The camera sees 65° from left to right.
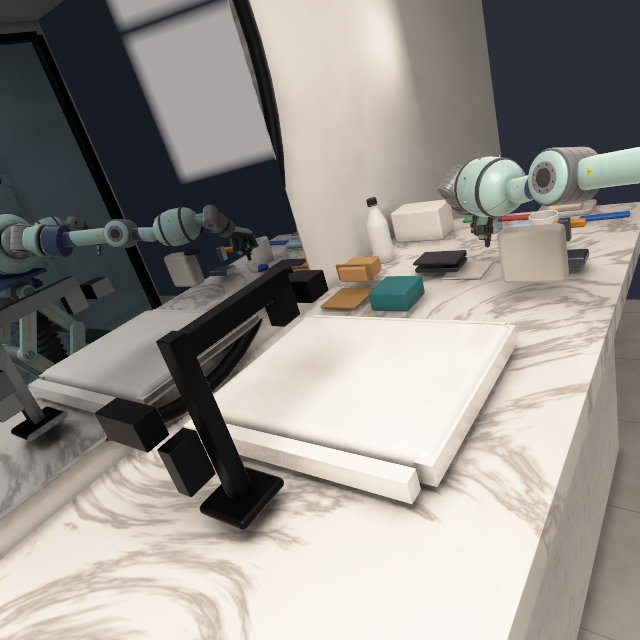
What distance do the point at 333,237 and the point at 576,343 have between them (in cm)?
81.5

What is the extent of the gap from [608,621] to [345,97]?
167.6cm

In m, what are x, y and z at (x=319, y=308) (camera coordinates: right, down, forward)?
(-0.001, -0.033, 1.449)

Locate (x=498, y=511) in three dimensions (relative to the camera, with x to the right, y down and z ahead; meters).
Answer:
(0.234, 0.251, 0.660)

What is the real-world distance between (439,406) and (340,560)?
0.27 m

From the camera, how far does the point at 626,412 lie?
6.562 ft

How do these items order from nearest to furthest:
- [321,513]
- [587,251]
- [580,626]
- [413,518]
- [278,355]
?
[413,518], [321,513], [278,355], [587,251], [580,626]

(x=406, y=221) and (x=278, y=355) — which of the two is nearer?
(x=278, y=355)

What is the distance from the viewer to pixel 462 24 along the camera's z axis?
89.88 inches

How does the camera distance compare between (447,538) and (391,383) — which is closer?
(447,538)

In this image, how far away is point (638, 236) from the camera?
1302mm

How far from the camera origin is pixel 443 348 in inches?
36.89

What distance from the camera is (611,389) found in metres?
1.63

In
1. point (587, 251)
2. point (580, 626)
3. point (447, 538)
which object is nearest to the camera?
point (447, 538)

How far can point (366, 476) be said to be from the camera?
0.72m

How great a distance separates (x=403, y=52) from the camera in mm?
1868

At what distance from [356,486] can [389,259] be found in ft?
3.29

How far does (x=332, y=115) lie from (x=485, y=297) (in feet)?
2.45

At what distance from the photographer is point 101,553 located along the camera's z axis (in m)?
0.79

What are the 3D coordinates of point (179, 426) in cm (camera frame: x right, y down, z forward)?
(-30.0, 22.8, 107.5)

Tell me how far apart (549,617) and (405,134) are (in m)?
1.58

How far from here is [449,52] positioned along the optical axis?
2.18 meters

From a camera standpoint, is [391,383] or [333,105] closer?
[391,383]
